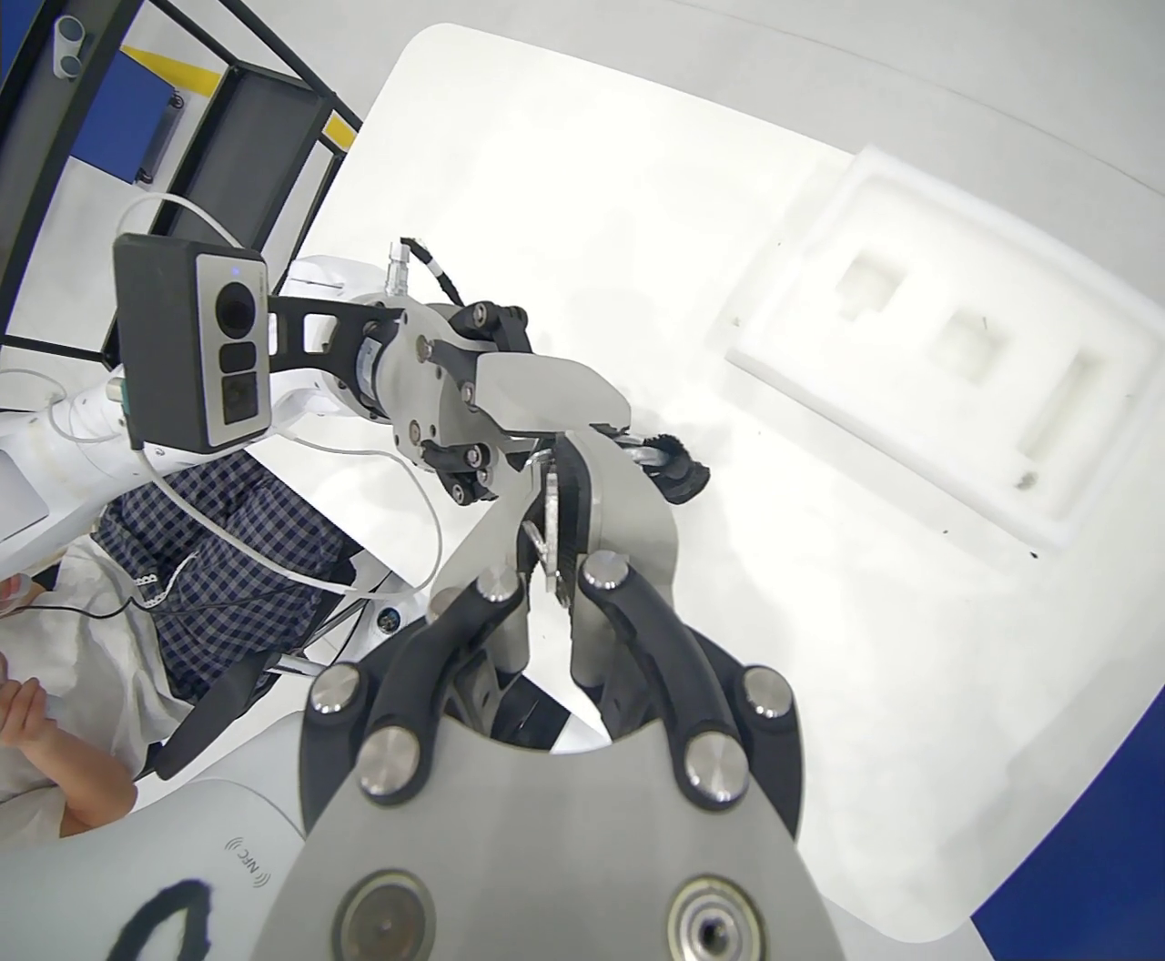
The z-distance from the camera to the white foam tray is 32.9 centimeters.
